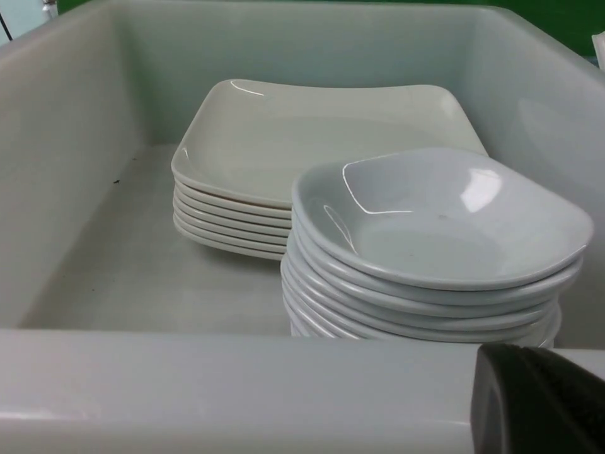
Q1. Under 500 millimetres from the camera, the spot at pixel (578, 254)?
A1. yep

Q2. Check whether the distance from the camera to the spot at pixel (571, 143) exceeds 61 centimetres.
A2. nope

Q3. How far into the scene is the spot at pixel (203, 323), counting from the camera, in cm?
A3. ~36.1 centimetres

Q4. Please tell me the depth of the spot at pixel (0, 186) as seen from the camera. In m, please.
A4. ~0.344 metres

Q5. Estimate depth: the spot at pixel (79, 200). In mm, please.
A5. ~448 millimetres

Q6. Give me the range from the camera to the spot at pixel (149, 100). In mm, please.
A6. ~585 millimetres

